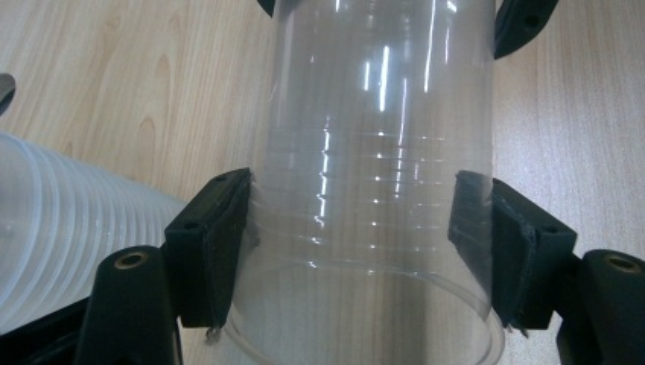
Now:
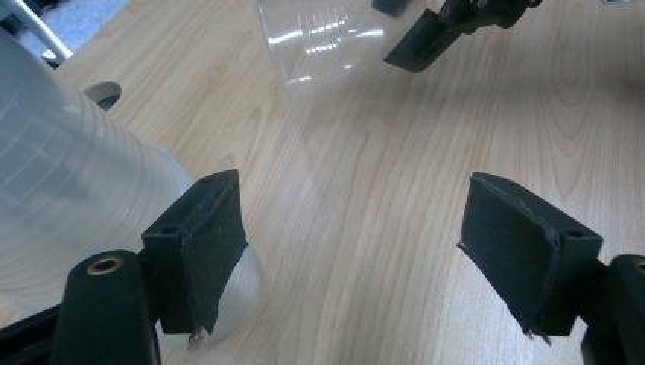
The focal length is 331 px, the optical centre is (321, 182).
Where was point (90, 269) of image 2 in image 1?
on the gripper
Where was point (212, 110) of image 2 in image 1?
[116, 73]
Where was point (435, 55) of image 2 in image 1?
moved
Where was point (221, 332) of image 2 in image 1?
hidden
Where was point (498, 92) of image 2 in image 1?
out of view
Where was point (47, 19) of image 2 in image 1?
out of view
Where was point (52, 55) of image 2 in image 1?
out of view
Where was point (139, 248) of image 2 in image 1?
on the gripper
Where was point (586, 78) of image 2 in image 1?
out of view
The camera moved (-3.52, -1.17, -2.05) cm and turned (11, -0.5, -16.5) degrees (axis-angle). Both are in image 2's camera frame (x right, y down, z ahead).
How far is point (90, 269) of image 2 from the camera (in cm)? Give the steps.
Same point in image 1: it moves with the camera, so can't triangulate
Depth by eye ≈ 6.4 cm
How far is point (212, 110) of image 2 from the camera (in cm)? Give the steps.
Same point in image 1: (116, 73)
Lens distortion: small
Corrected for the turn = (116, 73) rotated by (-11, 0.5, 16.5) degrees = (160, 90)
Parallax in x = 160 − 212 = -52 px
Pixels from centre = 160 − 321 = -161 px
Depth = (focal length × move right − pixels from centre × move ahead) ÷ parallax = (331 × (-3.52) − (-161) × (-2.05)) ÷ (-52) = (-1165.12 − 330.05) ÷ (-52) = -1495.17 ÷ (-52) = 28.8 cm
